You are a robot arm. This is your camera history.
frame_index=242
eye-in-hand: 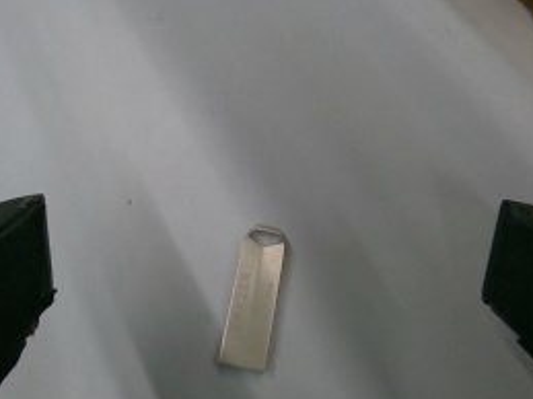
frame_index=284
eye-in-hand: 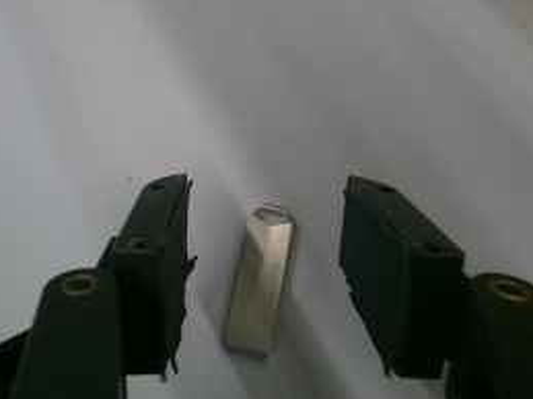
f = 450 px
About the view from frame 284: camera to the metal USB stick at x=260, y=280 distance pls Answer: approx. 11.7 centimetres
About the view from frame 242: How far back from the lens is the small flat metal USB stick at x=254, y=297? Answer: approx. 12.3 centimetres
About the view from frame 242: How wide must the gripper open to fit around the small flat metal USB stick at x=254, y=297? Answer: approx. 1.3 centimetres
